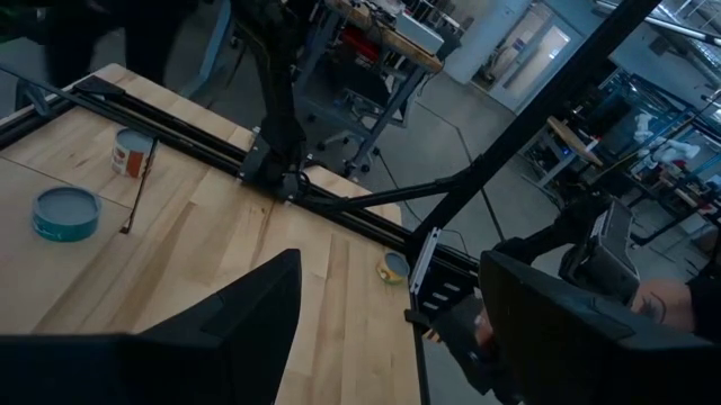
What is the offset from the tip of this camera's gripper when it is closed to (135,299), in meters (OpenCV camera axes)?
(-0.308, 0.105, 0.365)

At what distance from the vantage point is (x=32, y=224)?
0.427 meters

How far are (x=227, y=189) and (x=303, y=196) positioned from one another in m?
0.160

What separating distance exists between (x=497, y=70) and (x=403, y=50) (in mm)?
4072

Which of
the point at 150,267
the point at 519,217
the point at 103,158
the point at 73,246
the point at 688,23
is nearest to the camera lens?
the point at 73,246

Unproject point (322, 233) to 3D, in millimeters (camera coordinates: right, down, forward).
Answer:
(-85, 58, 771)

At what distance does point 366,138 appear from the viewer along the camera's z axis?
2.512m

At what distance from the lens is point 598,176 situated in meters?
4.898

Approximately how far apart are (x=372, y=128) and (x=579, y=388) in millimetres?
2509

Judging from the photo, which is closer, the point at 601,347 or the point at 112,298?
the point at 601,347

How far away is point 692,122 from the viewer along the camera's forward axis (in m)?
4.672

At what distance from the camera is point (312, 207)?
0.799 metres

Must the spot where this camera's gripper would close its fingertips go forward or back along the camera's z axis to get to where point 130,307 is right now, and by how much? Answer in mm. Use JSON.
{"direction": "forward", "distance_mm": 355}

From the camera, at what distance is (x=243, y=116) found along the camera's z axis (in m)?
2.567

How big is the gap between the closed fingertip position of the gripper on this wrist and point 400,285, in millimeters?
701

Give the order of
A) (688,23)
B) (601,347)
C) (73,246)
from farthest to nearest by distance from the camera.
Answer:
(688,23) > (73,246) > (601,347)

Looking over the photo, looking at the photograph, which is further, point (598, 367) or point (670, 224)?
point (670, 224)

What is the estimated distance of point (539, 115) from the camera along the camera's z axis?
63.7cm

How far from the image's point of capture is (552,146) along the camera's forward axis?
5104mm

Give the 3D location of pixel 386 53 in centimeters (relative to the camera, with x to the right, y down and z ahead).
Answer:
(15.4, -97.7, 233.0)

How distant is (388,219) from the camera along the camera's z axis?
0.924 metres

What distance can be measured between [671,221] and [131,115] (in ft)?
20.429

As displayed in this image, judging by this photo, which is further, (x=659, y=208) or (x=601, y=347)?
(x=659, y=208)

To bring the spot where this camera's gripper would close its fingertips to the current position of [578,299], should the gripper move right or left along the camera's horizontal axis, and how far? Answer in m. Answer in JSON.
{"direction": "right", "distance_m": 0.034}

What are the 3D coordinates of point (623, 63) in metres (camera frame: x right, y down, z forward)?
(3.696, -2.019, 5.113)

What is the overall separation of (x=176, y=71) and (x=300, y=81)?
91.1cm

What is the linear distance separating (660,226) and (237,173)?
19.677 ft
